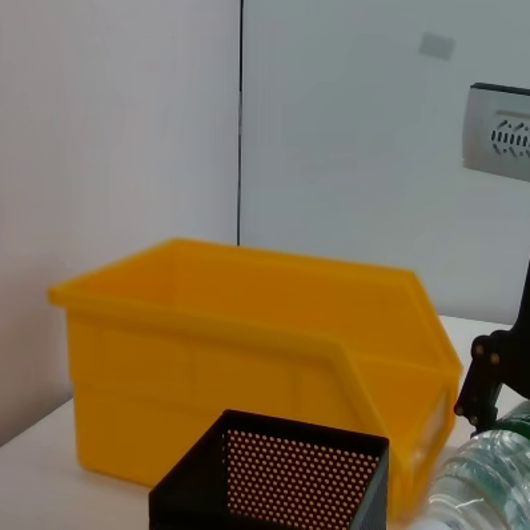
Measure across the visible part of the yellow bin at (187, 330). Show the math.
Actual span: about 23.5 cm
Opposite edges: (69, 350), (455, 398)
Apparent span = sqrt((455 - 69)^2 + (398 - 350)^2) = 389 px
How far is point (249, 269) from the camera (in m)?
0.560
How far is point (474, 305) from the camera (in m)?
0.807
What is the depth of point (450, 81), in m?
0.772
